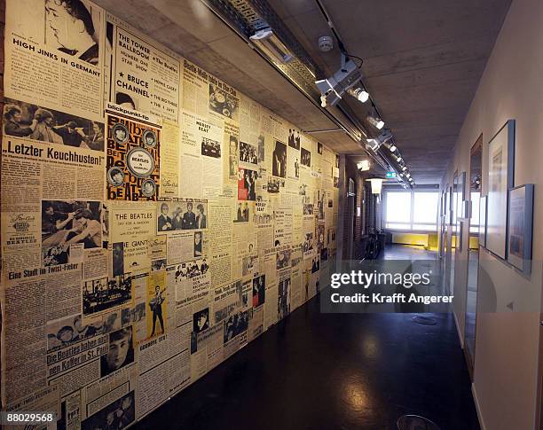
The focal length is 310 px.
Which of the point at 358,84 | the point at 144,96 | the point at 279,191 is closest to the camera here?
the point at 144,96

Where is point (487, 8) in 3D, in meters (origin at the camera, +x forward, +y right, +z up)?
(1.72, 1.18, 1.13)

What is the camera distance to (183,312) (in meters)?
2.33

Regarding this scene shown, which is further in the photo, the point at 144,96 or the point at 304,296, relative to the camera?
the point at 304,296

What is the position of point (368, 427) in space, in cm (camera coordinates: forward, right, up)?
(202, 62, -137)

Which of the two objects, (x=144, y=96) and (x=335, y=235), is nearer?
(x=144, y=96)

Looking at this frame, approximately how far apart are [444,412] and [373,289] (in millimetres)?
3379

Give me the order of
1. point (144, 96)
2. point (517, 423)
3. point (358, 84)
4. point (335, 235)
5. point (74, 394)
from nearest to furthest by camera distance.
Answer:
point (517, 423)
point (74, 394)
point (144, 96)
point (358, 84)
point (335, 235)

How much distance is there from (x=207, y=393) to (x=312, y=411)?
0.78 m

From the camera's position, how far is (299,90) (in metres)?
2.62

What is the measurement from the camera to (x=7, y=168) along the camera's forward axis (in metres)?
1.37

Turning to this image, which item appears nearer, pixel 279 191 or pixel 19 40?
pixel 19 40

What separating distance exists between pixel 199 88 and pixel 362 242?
682 centimetres

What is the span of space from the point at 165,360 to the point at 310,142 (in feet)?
11.1

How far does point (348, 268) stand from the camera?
6.35m

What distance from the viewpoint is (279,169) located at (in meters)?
3.68

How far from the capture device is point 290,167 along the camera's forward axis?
3955 millimetres

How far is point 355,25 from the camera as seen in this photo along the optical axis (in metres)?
1.92

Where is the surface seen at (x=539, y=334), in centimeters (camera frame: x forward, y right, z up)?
(112, 96, -43)

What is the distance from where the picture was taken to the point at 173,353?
2.25 meters

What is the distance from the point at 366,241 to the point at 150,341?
7.56 meters

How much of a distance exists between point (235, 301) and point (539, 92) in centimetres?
256

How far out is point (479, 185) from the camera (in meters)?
2.51
